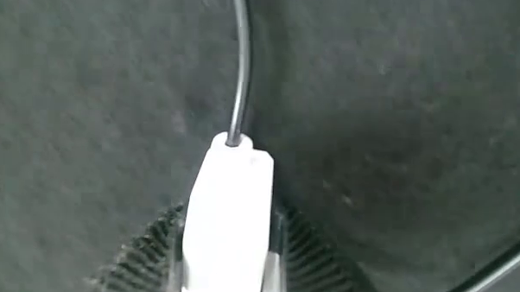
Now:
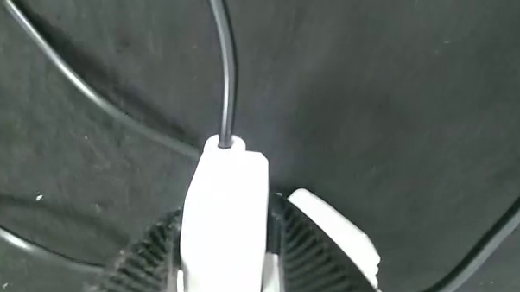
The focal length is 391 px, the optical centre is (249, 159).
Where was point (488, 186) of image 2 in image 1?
out of view
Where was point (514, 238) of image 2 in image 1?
out of view
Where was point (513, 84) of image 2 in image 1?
out of view
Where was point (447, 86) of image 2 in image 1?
out of view
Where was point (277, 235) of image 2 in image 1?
on the gripper
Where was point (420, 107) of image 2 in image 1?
out of view
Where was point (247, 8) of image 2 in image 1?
out of view
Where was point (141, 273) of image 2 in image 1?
on the gripper
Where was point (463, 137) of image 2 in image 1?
out of view
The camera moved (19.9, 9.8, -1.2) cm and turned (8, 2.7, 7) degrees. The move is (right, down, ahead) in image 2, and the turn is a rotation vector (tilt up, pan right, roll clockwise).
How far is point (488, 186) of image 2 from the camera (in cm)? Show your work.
In image 1: out of view, so can't triangulate
Depth by eye ≈ 18.6 cm
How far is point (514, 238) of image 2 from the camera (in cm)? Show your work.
In image 1: out of view, so can't triangulate
Depth by eye ≈ 19.9 cm
